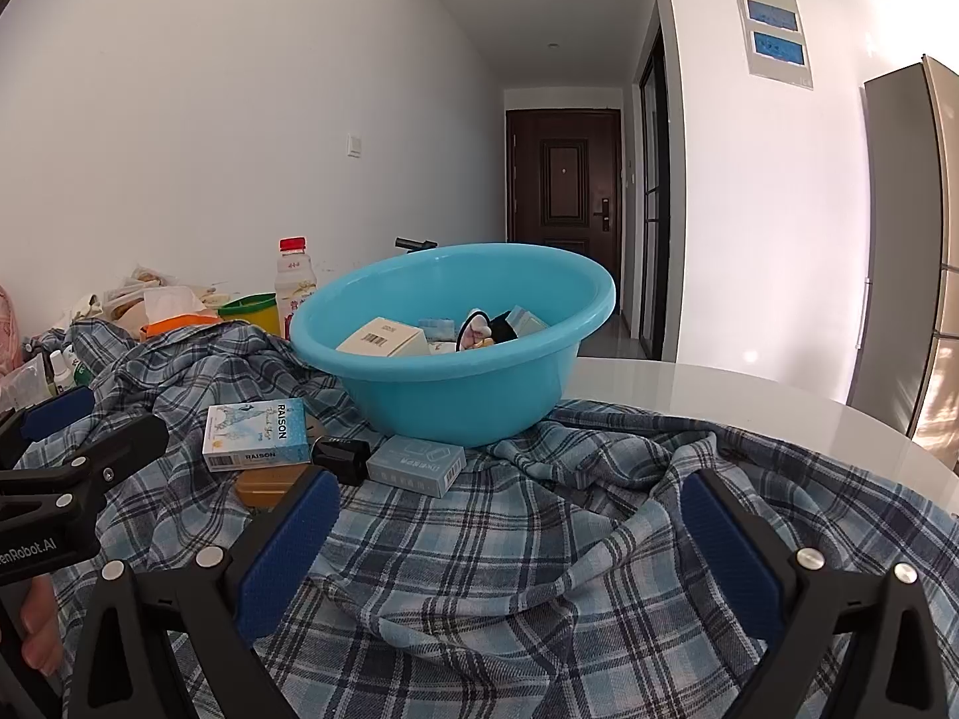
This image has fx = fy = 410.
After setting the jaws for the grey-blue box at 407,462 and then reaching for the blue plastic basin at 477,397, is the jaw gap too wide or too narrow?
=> too narrow
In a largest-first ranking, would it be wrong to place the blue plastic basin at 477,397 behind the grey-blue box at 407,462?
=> yes
